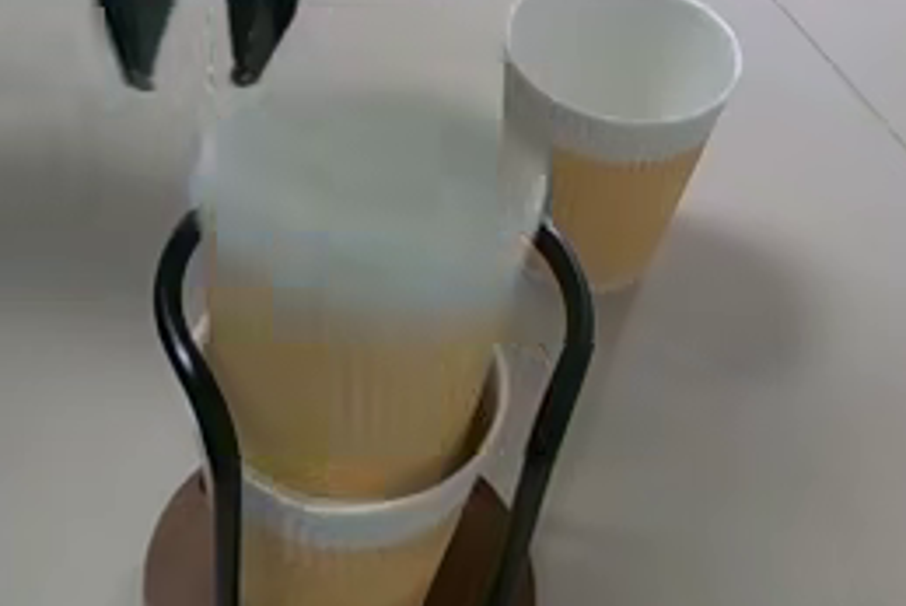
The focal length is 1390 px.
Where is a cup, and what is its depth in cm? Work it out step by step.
Location: (620, 68)
Endpoints: (506, 78), (695, 168)
Span in the image = √((695 - 506)² + (168 - 78)²) = 209 px
True span ≈ 6.2 cm
Distance from the camera = focal length × true span / span in the image = 1390 × 6.2 / 209 = 41.2 cm
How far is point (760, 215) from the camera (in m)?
0.49
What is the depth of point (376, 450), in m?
0.27
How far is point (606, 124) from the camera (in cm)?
39.4
